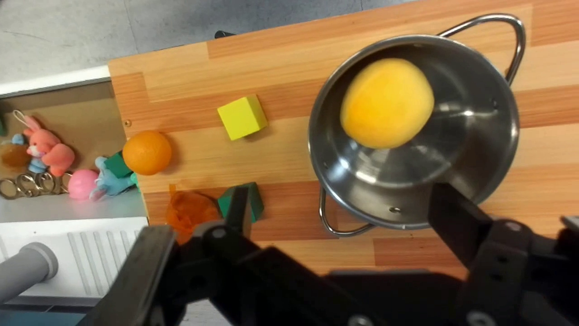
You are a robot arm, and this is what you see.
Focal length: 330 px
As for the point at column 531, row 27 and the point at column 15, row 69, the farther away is the point at column 15, row 69.
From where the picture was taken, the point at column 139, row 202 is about 0.396 m away.
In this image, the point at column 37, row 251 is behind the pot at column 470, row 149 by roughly 0.152 m.
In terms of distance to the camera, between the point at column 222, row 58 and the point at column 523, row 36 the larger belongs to the point at column 222, row 58.
